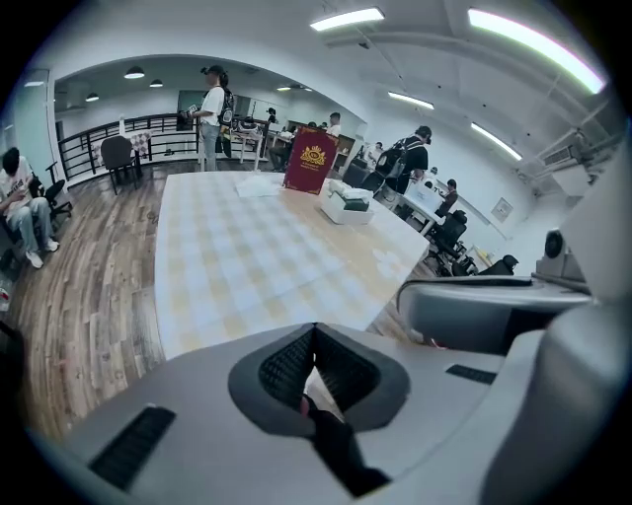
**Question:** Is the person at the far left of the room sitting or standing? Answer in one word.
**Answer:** Sitting

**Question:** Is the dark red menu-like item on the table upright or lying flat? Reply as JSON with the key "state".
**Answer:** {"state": "upright"}

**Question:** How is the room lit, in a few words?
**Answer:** Brightly, by ceiling lights

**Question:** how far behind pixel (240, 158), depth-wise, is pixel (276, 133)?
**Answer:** ~43.0 cm

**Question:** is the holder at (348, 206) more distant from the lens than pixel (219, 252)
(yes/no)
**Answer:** yes

